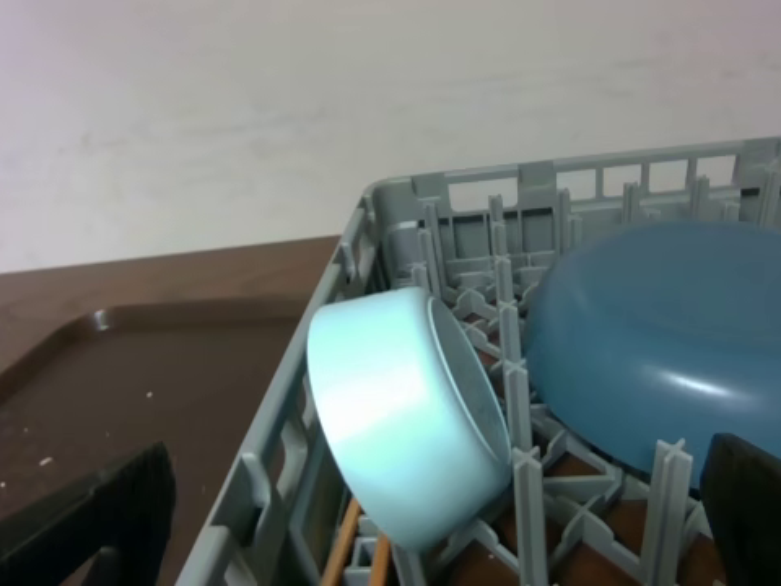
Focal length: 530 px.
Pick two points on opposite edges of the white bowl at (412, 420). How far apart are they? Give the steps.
Real size ≈ 10.3 cm
Edges: (352, 300), (463, 523)
Size in the image = √((463 - 352)² + (523 - 300)²) = 249 px
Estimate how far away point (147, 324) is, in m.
0.50
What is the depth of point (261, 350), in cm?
43.6
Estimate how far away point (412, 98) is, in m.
0.56
